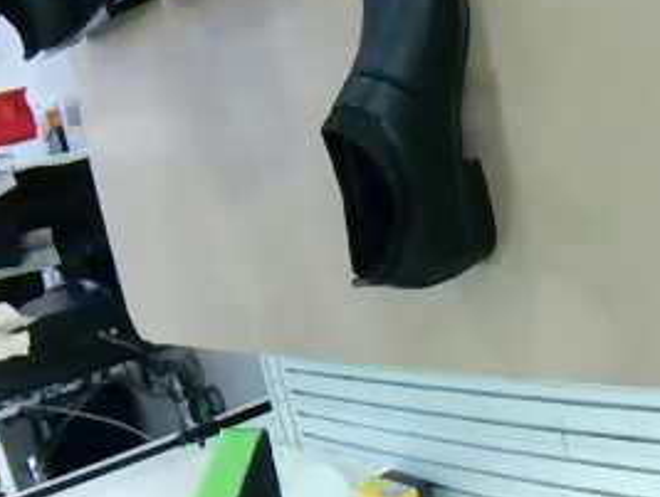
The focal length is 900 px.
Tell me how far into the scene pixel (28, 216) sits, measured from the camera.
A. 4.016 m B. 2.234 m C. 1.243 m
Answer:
B
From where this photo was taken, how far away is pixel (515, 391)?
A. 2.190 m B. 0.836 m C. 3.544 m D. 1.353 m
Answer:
B
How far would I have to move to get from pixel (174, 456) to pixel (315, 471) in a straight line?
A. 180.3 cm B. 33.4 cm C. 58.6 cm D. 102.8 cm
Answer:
B
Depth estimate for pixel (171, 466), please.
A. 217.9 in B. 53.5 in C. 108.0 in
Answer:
B
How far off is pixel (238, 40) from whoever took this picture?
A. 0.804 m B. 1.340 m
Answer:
A
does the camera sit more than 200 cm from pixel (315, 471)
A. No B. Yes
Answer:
A
